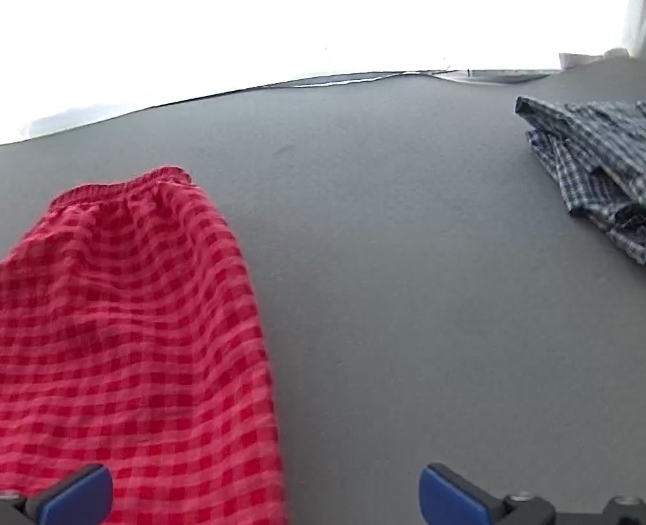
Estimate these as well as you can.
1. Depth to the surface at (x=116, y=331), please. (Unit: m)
Approximately 0.283 m.
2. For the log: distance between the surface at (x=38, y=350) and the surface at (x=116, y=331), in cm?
Approximately 6.4 cm.
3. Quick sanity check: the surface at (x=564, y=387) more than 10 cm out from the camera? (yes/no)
yes
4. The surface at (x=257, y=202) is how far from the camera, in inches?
Roughly 16.6 in.
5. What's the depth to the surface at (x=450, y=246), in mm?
365 mm or so.
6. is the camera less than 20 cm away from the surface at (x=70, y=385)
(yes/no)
no
